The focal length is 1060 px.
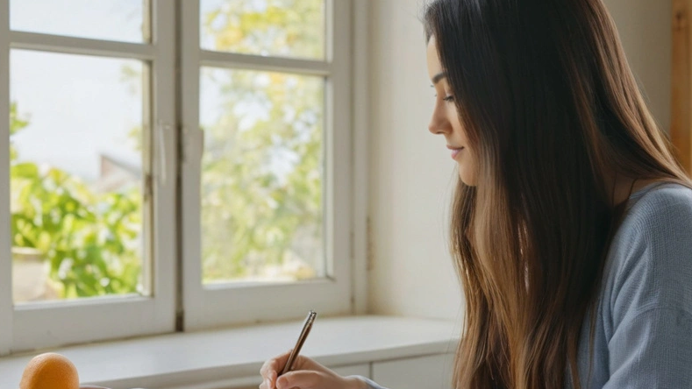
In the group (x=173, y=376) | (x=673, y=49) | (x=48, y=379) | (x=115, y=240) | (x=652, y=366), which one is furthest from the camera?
(x=673, y=49)

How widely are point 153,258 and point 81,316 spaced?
0.24 m

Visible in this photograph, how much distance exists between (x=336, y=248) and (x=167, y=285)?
555 mm

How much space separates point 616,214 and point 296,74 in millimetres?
1524

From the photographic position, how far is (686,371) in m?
1.24

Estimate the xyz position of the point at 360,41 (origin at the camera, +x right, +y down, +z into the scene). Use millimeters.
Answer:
(40, -417, 2915)

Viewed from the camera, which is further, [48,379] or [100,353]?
[100,353]

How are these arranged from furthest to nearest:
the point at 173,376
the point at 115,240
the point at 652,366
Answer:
the point at 115,240, the point at 173,376, the point at 652,366

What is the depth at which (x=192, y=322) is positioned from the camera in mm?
2557

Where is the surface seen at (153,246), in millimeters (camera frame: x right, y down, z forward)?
(-458, 124, 2505)

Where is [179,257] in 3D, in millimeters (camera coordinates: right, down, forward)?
(-404, 152, 2554)

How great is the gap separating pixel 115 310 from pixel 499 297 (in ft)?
3.82

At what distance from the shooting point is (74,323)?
2338 millimetres

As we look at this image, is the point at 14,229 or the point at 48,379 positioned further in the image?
the point at 14,229

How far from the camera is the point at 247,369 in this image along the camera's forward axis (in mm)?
2087

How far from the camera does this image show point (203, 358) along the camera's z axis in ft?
6.98

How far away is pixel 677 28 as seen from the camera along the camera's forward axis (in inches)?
114

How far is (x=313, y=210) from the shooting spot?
113 inches

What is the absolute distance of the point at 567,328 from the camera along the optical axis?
1.41m

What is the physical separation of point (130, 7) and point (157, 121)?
27cm

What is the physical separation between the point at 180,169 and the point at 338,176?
51cm

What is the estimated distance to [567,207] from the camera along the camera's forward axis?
1.43 metres
